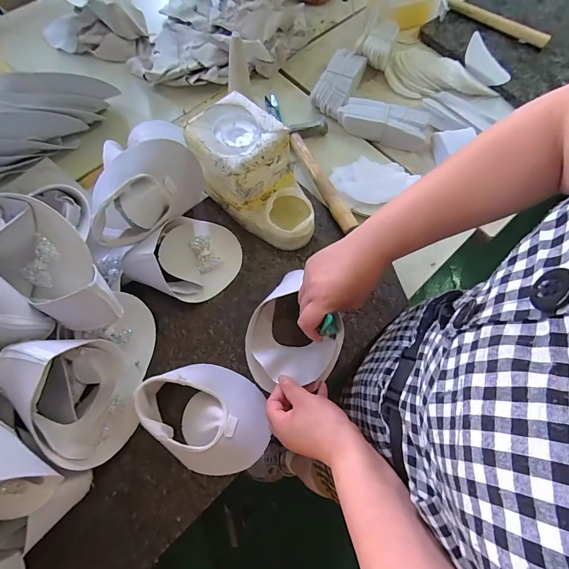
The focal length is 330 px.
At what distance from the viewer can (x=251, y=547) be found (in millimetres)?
1028

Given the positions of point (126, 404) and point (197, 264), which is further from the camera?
point (197, 264)

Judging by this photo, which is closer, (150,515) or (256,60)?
(150,515)

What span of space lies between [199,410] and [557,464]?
36.7 centimetres

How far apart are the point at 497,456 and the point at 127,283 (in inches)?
17.46

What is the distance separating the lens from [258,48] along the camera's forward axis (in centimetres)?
59.2

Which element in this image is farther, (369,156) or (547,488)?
(369,156)

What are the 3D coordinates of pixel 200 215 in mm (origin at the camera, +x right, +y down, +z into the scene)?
(-136, -111, 526)

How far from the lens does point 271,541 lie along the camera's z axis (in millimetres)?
1047

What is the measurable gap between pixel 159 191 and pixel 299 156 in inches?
10.20

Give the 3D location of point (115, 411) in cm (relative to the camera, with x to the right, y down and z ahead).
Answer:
(-20.1, 15.1, 38.9)

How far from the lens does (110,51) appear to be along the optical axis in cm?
64.3

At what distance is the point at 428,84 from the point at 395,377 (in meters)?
0.604

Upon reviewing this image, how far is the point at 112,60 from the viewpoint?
2.141ft

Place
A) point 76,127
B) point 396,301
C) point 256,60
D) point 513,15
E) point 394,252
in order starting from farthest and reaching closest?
point 513,15 → point 256,60 → point 76,127 → point 396,301 → point 394,252

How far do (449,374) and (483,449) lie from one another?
0.059 m

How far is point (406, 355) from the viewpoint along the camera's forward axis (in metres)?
0.337

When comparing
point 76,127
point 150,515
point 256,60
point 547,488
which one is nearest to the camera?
point 547,488

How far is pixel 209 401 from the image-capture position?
41.6 centimetres

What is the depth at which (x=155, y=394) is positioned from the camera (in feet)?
1.387

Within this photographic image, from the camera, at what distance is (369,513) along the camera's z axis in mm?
272

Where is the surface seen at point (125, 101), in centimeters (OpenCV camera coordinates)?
(-30.0, -34.4, 61.2)

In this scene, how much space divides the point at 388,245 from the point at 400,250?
15 millimetres
